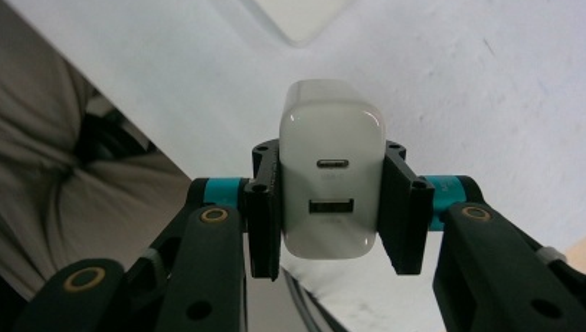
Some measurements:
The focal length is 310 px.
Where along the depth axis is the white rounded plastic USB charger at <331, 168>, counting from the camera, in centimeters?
The camera is 9.7 cm from the white rounded plastic USB charger at <331, 168>.
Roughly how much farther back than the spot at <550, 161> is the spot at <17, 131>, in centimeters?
By about 15.7 cm.
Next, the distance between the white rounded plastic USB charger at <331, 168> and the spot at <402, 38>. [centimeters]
Approximately 17.3 cm.
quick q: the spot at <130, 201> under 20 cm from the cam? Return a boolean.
false
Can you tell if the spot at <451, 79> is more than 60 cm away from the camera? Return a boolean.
false
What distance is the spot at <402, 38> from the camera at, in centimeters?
Estimated at 22.5 cm.
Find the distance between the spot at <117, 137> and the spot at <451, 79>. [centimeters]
I get 50.7 cm.
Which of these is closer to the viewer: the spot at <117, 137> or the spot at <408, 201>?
The spot at <408, 201> is closest.
